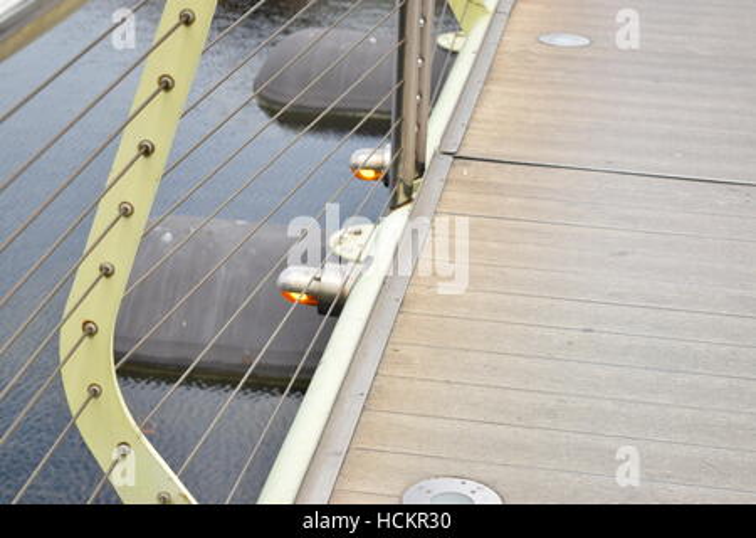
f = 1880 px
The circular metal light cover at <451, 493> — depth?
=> about 404 cm
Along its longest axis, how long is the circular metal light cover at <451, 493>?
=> about 21 cm
